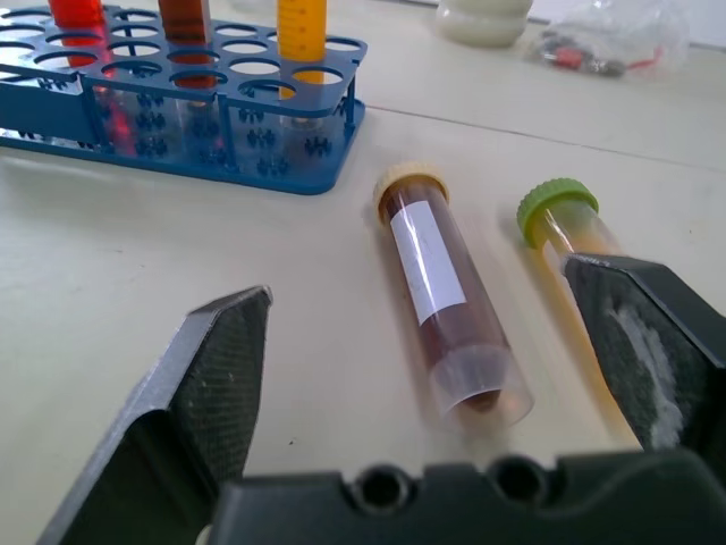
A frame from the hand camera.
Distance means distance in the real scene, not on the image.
* **the point at (53, 100) to the point at (708, 324) dist:** 0.257 m
* **brown tube (x, y):** (444, 298)
* **the point at (658, 460)/the point at (547, 412) closer to camera:** the point at (658, 460)
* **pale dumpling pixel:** not in view
